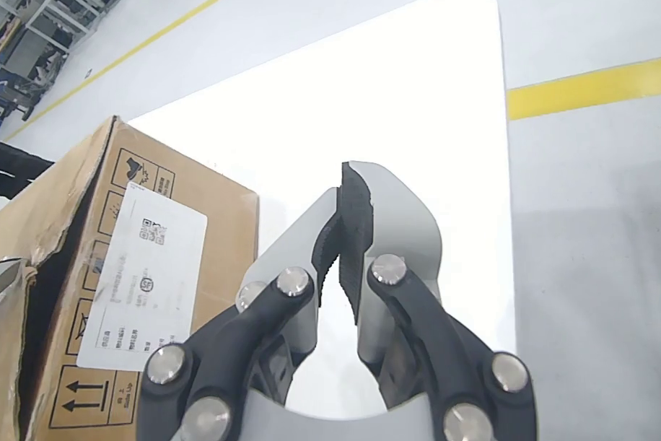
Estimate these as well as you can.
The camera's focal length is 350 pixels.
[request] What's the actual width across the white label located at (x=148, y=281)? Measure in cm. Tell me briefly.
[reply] Roughly 7.1cm.
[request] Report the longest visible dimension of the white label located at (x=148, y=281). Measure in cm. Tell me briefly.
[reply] Maybe 12.4cm.
